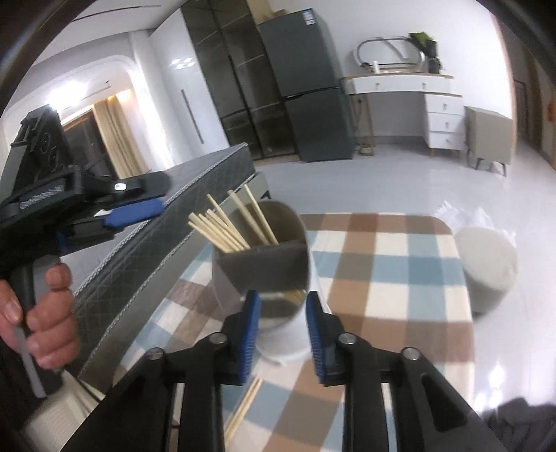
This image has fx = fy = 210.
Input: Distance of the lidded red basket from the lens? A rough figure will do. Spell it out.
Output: Not in the image.
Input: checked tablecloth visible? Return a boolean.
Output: True
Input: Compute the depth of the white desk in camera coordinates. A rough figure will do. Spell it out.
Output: One hundred six centimetres.
